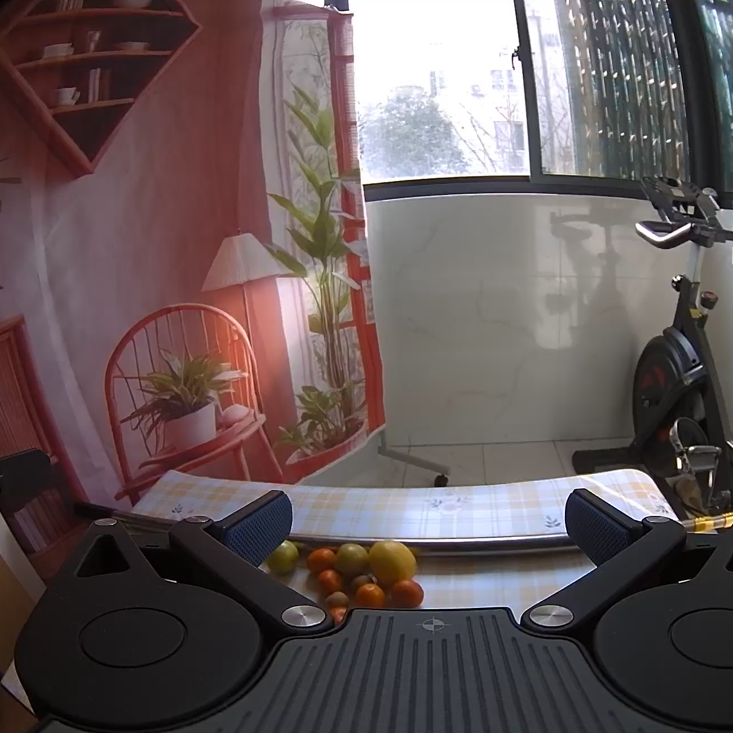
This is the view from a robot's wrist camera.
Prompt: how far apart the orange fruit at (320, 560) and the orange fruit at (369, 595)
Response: About 9.4 centimeters.

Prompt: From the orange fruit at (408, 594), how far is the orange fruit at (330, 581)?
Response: About 10.0 centimeters.

